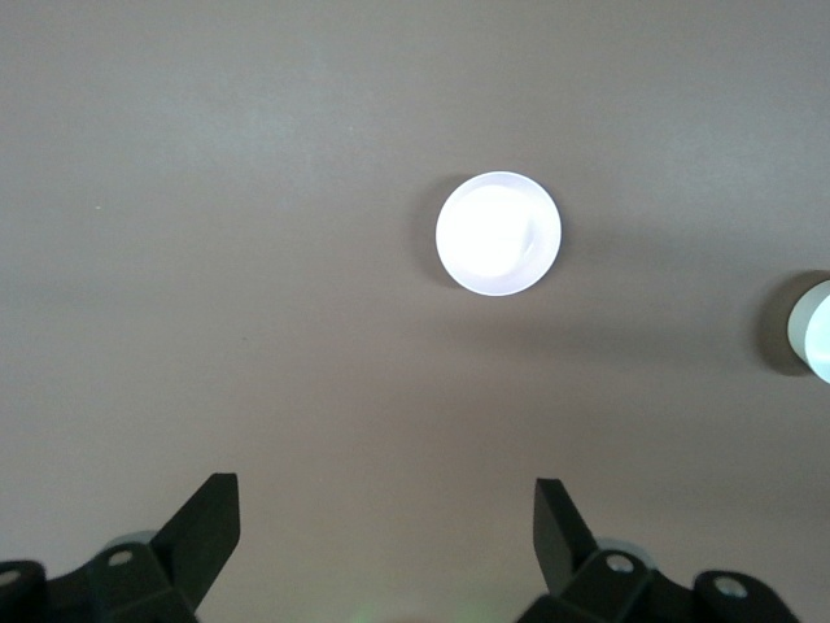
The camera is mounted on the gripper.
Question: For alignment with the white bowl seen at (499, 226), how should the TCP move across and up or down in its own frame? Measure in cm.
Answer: The gripper should go 9.3 centimetres to the right and 12.4 centimetres up.

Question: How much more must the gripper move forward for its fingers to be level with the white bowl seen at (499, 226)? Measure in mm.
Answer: It's 367 millimetres.

